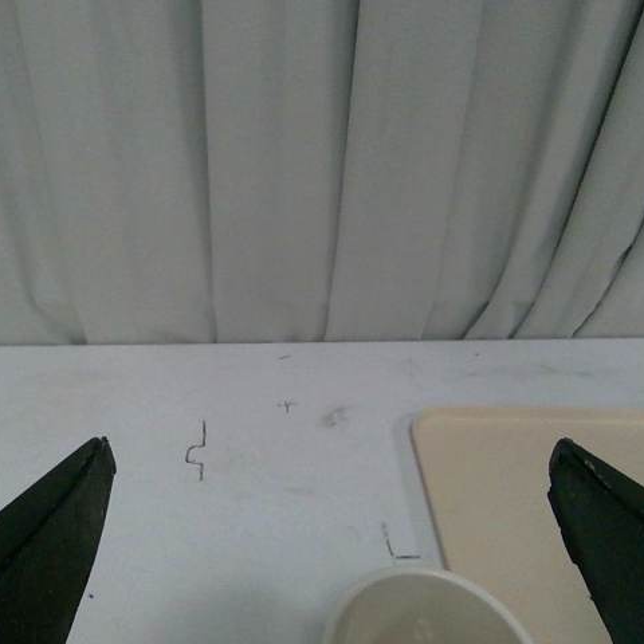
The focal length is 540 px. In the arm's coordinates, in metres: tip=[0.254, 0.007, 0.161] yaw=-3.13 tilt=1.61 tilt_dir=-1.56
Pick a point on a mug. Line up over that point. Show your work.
Mug: at (430, 611)
Where the gripper would land: below the image
Offset right in the image ≈ 0.077 m
Offset up in the image ≈ 0.094 m
Image right, in the arm's axes = (cos(yaw), sin(yaw)) = (cos(-3.13), sin(-3.13)) = (-1.000, -0.012)
Image up, in the arm's axes = (-sin(yaw), cos(yaw)) = (0.012, -1.000)
Move = offset right * image right + offset up * image up = 0.077 * (-1.000, -0.012) + 0.094 * (0.012, -1.000) = (-0.076, -0.095) m
New position = tip + move = (0.254, 0.007) + (-0.076, -0.095) = (0.178, -0.088) m
Distance to move = sqrt((-0.076)^2 + (-0.095)^2) = 0.122 m
Lined up before the move (within 0.02 m)? 0.122 >= 0.02, so no
